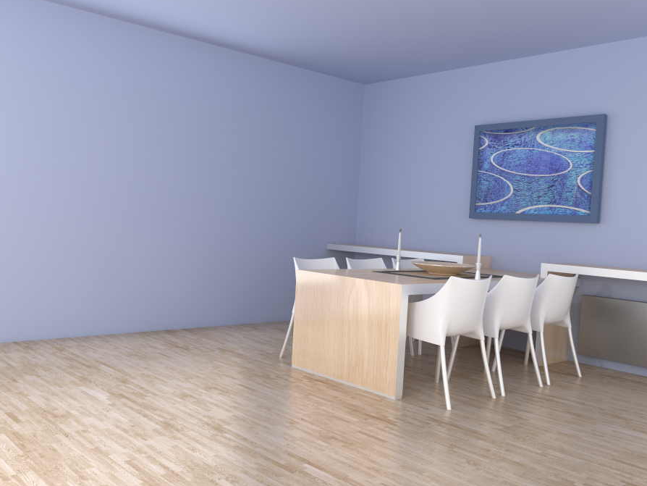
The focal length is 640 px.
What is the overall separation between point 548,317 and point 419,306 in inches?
51.1

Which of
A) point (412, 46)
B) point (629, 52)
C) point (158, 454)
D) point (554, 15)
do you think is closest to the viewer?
point (158, 454)

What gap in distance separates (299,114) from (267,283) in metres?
1.83

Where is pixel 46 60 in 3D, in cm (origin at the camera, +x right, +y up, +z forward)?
(-220, 145, 504)

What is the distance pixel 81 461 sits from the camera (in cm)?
271

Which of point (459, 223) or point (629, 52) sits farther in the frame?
point (459, 223)

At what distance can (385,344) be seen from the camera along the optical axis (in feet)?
13.3

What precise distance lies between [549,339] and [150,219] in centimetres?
359

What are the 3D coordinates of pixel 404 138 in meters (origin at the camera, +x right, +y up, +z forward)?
(0.88, 1.13, 7.01)

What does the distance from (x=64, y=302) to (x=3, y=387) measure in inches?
62.9

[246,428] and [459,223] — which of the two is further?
[459,223]

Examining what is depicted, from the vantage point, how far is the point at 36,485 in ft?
8.00

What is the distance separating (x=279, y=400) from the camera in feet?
12.5

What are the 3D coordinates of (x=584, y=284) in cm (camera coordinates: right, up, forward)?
(222, -35, 553)

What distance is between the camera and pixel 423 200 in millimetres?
6815

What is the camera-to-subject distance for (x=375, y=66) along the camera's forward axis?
662cm

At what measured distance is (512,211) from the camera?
5.96m

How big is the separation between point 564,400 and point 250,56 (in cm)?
426

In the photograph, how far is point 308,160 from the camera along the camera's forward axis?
6.96 m

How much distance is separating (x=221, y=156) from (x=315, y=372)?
8.52 feet

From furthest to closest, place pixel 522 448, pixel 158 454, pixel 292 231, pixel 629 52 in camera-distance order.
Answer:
1. pixel 292 231
2. pixel 629 52
3. pixel 522 448
4. pixel 158 454

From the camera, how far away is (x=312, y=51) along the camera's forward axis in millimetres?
6119
